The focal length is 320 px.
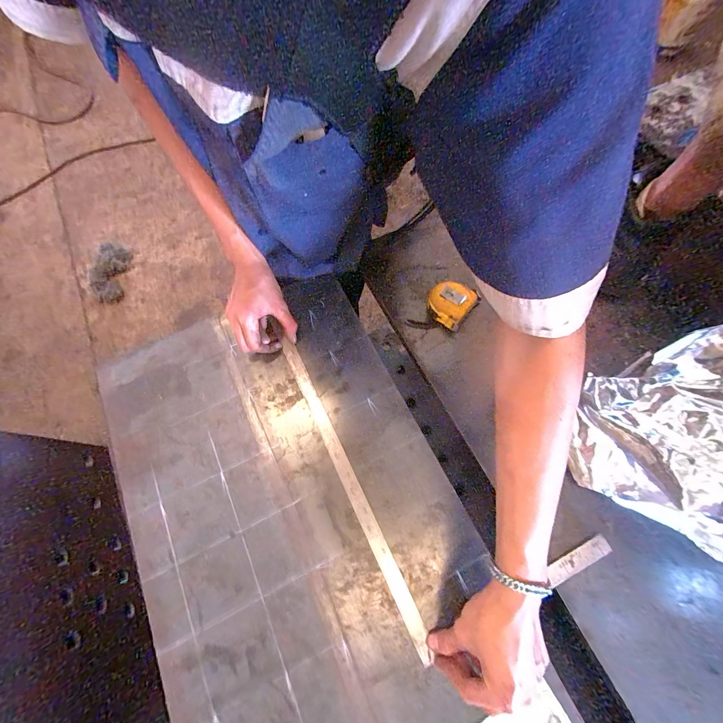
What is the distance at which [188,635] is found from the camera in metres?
0.37

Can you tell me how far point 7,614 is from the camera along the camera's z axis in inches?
19.04

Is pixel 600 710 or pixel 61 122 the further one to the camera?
pixel 61 122

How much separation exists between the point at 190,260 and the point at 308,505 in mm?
1484

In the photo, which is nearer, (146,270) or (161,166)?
(146,270)

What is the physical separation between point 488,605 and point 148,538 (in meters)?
0.41

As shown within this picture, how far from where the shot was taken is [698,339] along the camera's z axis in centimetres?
37.5

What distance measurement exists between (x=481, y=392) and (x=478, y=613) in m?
0.26

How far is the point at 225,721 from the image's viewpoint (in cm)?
34.4

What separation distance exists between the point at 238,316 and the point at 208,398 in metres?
0.14

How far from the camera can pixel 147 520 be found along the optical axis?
1.367 ft

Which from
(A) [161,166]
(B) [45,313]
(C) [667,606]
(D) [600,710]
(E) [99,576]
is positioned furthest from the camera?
(A) [161,166]

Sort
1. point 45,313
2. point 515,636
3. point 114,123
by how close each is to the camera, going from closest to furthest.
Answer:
point 515,636
point 45,313
point 114,123

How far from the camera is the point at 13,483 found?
0.58m

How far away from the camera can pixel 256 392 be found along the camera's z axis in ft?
1.55

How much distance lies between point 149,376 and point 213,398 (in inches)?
4.16

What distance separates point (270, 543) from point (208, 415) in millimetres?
197

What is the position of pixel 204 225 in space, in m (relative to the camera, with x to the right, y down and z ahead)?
(-0.757, -0.657, 1.542)

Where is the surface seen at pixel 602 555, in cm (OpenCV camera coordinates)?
(29.1, 23.4, 38.4)

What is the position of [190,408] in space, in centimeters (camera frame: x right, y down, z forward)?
(-25.2, 6.9, 46.9)

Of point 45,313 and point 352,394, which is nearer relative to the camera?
point 352,394

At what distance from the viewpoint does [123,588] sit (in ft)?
2.21

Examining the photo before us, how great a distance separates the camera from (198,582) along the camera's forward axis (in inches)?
15.37
